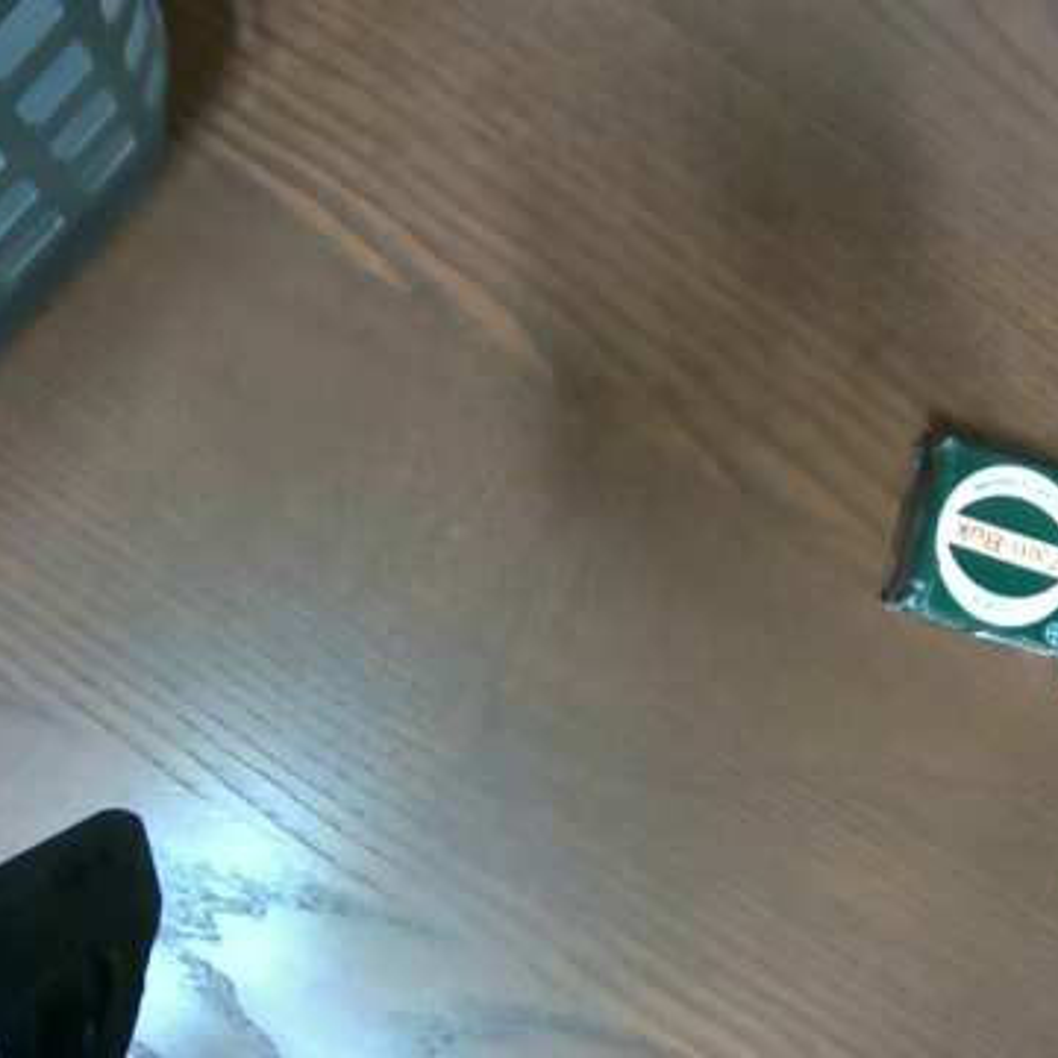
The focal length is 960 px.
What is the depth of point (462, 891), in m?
0.319
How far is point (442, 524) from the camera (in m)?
0.328
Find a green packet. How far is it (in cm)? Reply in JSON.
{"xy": [1000, 515], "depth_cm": 33.1}
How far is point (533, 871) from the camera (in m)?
0.324
